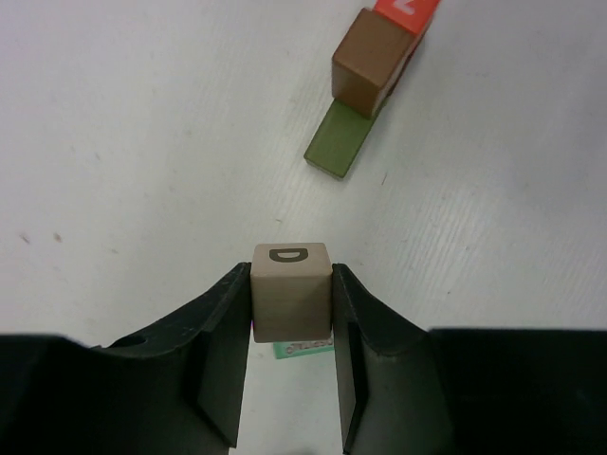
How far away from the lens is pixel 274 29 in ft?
0.940

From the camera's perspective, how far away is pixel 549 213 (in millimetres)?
271

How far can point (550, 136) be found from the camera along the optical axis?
27.0cm

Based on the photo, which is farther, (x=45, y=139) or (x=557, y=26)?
(x=45, y=139)

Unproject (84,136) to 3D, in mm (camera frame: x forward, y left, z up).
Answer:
(303, 186, 78)

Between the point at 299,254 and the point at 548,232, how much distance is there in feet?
0.724

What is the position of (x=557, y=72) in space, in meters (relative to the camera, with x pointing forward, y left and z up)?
(0.269, -0.182, 0.116)

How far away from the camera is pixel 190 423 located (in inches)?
2.79

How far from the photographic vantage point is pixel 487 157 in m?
0.275

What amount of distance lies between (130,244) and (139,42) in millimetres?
164

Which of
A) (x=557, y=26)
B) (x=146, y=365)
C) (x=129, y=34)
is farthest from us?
(x=129, y=34)

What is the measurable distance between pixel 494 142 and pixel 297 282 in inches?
8.68

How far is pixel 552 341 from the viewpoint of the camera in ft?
0.118

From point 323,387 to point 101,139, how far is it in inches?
10.59

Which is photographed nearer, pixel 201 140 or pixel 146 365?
pixel 146 365

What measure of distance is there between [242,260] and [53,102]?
8.15 inches

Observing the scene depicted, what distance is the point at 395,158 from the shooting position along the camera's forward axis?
28.1cm

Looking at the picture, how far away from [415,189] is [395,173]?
0.020 m

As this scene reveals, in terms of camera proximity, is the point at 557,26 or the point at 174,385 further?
the point at 557,26

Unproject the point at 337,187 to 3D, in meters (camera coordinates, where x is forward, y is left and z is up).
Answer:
(0.286, -0.021, 0.033)

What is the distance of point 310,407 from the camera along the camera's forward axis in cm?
28.9

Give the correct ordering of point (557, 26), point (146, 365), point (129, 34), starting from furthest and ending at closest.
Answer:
point (129, 34) → point (557, 26) → point (146, 365)

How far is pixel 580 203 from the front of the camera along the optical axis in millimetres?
269
